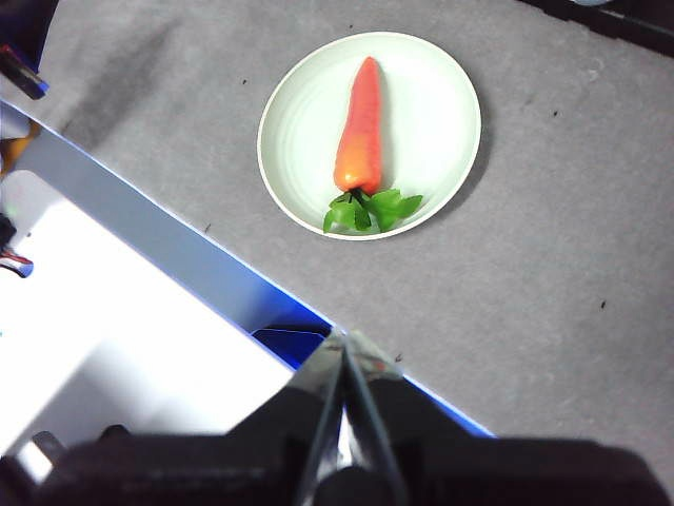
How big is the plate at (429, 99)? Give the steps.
Actual size ≈ 19.8 cm
Edges: (289, 215), (449, 55)
Apparent size = sqrt((449 - 289)^2 + (215 - 55)^2) = 226 px
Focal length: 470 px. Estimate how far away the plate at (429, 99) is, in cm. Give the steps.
Depth = focal length * actual size / apparent size = 470 * 19.8 / 226 = 41.2 cm
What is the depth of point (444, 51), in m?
0.451
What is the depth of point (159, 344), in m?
0.461
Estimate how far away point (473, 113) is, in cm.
40.0
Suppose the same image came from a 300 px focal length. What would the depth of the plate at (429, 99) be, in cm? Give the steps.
Depth = focal length * actual size / apparent size = 300 * 19.8 / 226 = 26.3 cm
